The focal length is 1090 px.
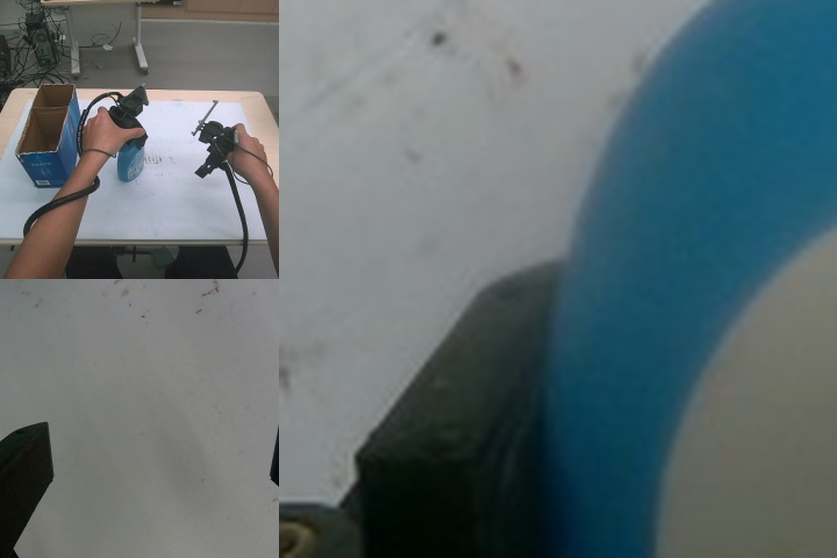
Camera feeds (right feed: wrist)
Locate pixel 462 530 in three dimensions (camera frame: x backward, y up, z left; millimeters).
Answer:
(-73, -16, 6)

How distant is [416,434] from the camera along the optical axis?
0.251 ft

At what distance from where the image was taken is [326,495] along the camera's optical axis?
0.787 feet

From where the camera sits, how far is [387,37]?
0.771 feet

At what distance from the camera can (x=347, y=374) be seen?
23.8 centimetres

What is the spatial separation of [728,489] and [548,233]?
0.20 metres

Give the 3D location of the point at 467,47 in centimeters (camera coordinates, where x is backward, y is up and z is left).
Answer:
(-23.2, 4.8, 1.7)

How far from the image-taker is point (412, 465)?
0.07 meters

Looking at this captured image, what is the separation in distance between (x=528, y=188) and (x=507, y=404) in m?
0.15

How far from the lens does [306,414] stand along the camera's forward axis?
0.788 feet

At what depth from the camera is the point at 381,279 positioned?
237mm

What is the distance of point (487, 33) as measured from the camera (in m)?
0.23

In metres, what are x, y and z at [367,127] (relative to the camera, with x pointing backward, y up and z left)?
(-0.236, 0.031, 0.038)

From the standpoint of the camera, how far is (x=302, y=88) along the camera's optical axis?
23.8 centimetres
